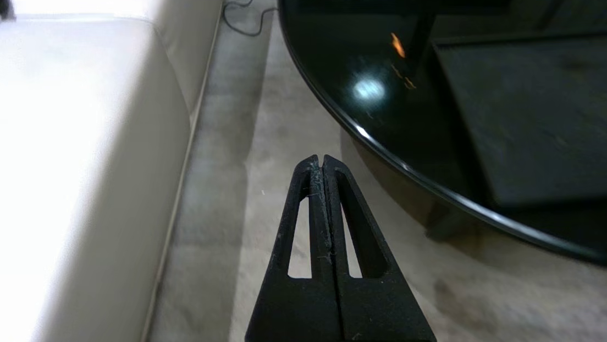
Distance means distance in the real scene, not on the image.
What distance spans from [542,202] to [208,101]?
0.90 meters

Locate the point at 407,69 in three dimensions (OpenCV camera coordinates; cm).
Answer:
(13.9, -13.6, 49.2)

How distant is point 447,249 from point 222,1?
3.025 ft

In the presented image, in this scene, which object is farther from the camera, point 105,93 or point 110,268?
point 105,93

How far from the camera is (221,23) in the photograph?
1245 mm

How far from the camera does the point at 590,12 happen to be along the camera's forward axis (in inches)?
21.58

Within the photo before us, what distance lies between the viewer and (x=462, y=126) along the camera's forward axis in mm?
432

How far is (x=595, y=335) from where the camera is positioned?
72.3 cm

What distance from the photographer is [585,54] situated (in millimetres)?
496

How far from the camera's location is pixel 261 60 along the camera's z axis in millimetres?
1150

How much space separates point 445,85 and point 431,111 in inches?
1.91

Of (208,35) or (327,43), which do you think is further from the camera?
(208,35)

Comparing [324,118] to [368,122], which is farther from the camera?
[324,118]

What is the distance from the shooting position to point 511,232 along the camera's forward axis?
14.66 inches

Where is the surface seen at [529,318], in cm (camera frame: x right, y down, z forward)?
(46.6, 30.4, 73.7)

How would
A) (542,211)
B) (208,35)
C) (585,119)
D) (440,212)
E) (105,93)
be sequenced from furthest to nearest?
(208,35) → (440,212) → (105,93) → (585,119) → (542,211)

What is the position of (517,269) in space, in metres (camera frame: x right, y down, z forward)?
(0.469, 0.215, 0.791)

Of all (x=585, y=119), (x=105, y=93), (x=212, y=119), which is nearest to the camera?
(x=585, y=119)

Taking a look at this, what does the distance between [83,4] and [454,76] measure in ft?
2.01

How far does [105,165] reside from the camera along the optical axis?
1.476 feet

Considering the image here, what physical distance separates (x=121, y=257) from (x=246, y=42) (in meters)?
0.89

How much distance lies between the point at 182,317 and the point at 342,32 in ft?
2.06

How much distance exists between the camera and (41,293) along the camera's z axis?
355mm
